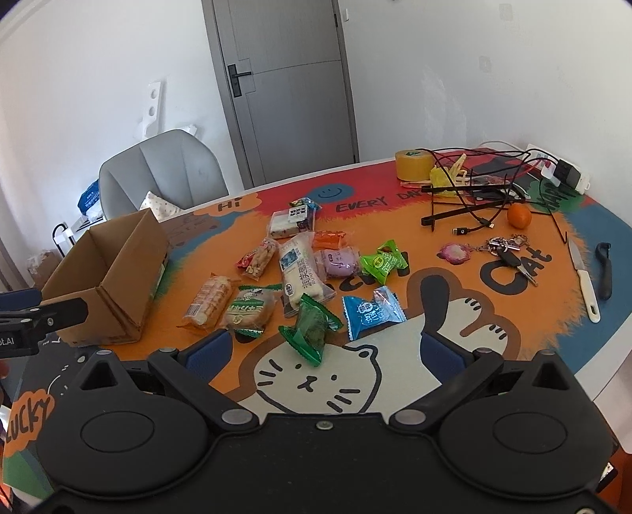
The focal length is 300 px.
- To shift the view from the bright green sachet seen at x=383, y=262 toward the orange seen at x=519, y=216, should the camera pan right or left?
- Right
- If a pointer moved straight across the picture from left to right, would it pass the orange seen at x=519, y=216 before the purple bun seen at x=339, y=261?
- No
